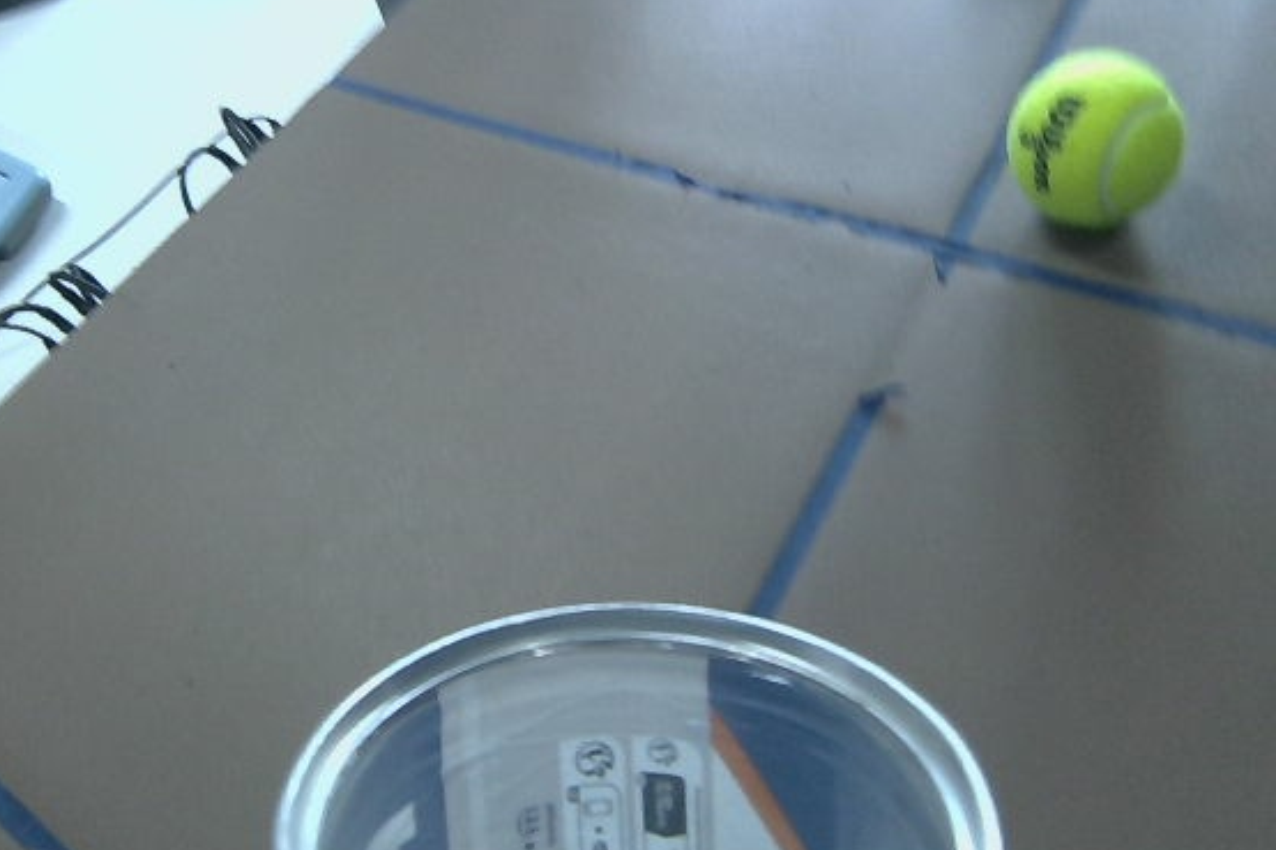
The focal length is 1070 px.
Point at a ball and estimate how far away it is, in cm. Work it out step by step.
Pixel: (1095, 134)
Edge pixels: (1048, 65), (1140, 208)
Apparent size = sqrt((1140 - 1048)^2 + (208 - 65)^2) = 170 px
True size ≈ 7.1 cm
Distance from the camera = focal length * true size / apparent size = 1070 * 7.1 / 170 = 44.7 cm
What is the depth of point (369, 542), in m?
0.45
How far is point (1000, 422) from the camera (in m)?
0.42
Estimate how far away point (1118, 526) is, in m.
0.38
